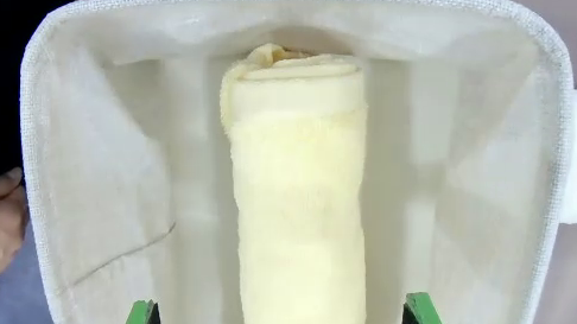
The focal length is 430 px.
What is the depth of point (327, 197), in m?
0.219
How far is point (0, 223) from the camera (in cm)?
30.8
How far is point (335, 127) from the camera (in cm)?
21.1
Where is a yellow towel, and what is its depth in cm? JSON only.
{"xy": [293, 107], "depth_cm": 20.4}
